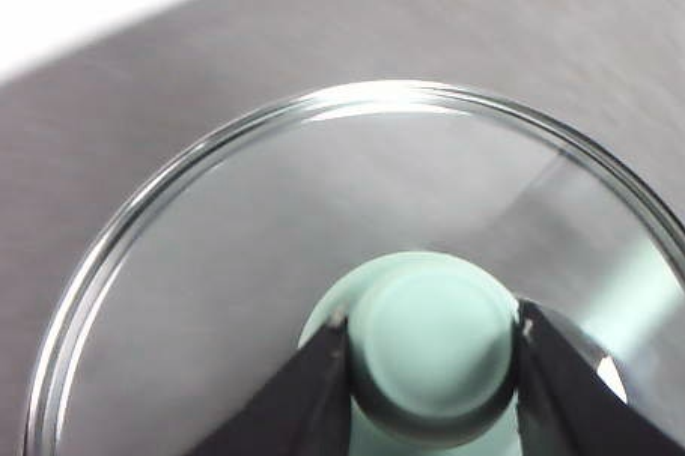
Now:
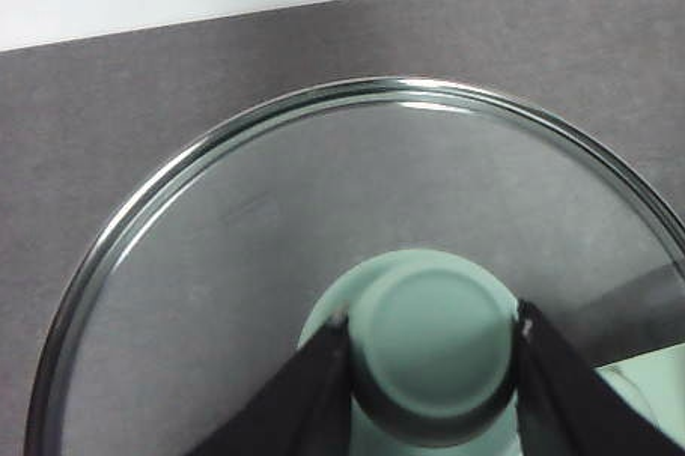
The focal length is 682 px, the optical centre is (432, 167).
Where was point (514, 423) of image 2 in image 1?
moved
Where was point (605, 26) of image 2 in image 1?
[162, 86]
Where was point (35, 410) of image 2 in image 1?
moved
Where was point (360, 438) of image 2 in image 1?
moved
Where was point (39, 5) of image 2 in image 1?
out of view
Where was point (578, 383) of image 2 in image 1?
on the gripper
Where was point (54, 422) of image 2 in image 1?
moved
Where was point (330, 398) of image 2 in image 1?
on the gripper
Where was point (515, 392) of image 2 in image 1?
on the gripper
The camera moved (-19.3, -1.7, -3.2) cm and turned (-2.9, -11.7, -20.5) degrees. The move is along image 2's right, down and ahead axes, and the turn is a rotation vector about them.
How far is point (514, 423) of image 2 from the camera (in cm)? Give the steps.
Same point in image 1: it moved, so can't triangulate
Depth by eye ≈ 12.2 cm
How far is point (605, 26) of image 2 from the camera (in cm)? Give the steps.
Same point in image 1: (162, 86)
Lens distortion: small
Without the rotation = (162, 86) rotated by (2.9, 11.7, 20.5) degrees = (357, -6)
Shift in x = 357 - 605 = -248 px
Pixels from centre = 357 - 432 = -75 px
Depth = (focal length · move right - pixels from centre · move ahead) / shift = (682 · (-19.3) - (-75) · (-3.2)) / (-248) = (-13162.6 - 240) / (-248) = -13402.6 / (-248) = 54.0 cm
